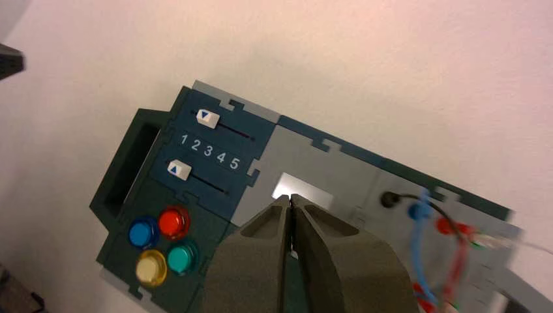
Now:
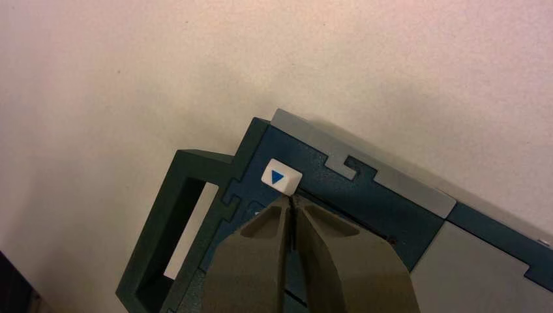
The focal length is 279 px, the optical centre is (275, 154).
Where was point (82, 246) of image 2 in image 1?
[55, 220]
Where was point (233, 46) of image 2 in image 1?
[181, 66]
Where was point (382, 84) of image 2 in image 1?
[269, 82]
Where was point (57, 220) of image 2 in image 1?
[35, 202]
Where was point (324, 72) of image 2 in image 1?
[236, 78]
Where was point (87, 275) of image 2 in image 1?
[56, 244]
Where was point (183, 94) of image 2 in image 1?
[146, 97]
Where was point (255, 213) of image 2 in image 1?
[182, 136]
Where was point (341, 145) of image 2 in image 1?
[226, 94]
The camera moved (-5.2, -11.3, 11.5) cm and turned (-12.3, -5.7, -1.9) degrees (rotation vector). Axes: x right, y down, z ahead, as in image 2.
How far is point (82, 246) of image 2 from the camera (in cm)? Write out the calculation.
In image 1: (55, 220)
Lens distortion: small
With the camera's turn undone = (55, 220) rotated by (12.3, 5.7, 1.9) degrees = (100, 150)
Shift in y = 150 − 246 = -96 px
Pixels from centre = 150 − 154 = -4 px
Depth = (focal length × move down − pixels from centre × move ahead) / shift = (279 × (-11.3) − (-4) × 11.5) / (-96) = (-3152.7 − (-46)) / (-96) = -3106.7 / (-96) = 32.4 cm
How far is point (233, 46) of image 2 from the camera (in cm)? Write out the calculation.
In image 1: (181, 66)
Lens distortion: small
With the camera's turn undone = (181, 66) rotated by (12.3, 5.7, 1.9) degrees = (208, -5)
Shift in y = -5 − 46 = -51 px
Pixels from centre = -5 − 154 = -159 px
Depth = (focal length × move down − pixels from centre × move ahead) / shift = (279 × (-11.3) − (-159) × 11.5) / (-51) = (-3152.7 − (-1828.5)) / (-51) = -1324.2 / (-51) = 26.0 cm
